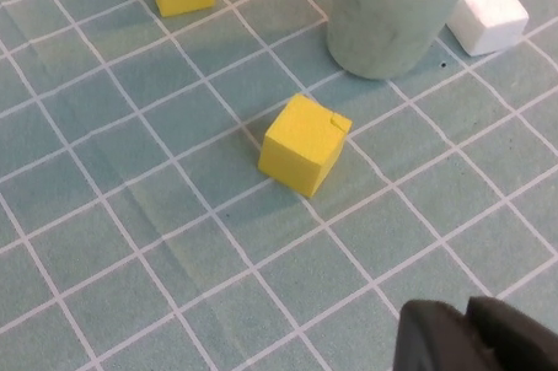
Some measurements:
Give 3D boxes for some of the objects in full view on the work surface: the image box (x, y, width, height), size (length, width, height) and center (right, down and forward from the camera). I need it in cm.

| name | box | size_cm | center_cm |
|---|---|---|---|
| yellow cube | [258, 95, 94, 103] | [3.8, 3.7, 3.6] | [1.3, -1.9, 41.9] |

